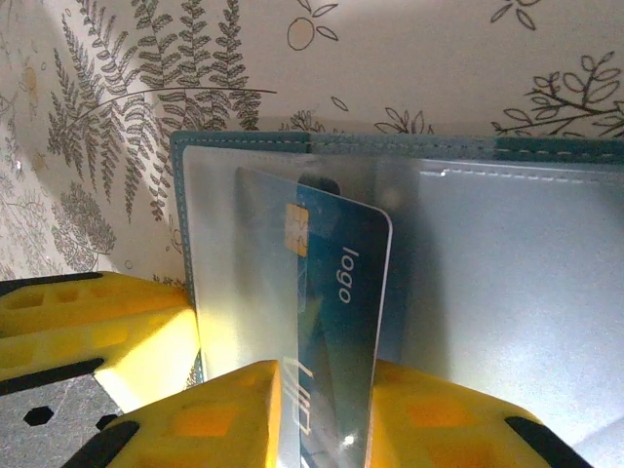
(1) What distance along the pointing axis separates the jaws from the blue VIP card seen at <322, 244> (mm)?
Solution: 6 millimetres
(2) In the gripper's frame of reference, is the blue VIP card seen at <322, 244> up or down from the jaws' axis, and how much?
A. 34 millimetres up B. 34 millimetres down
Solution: A
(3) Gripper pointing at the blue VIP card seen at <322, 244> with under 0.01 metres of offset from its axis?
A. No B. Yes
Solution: A
